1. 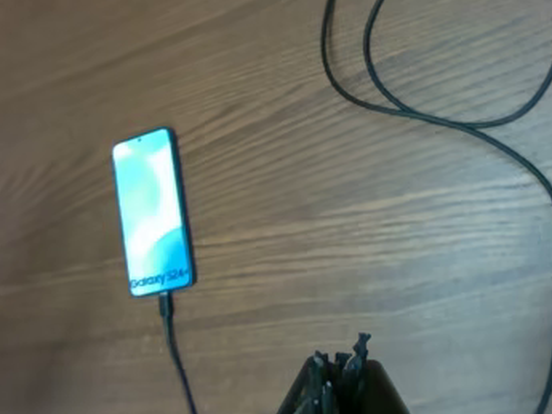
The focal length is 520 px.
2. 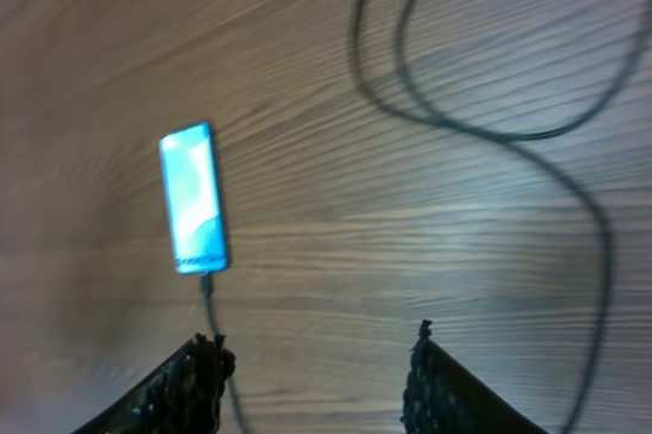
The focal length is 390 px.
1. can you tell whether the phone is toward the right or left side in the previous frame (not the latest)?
left
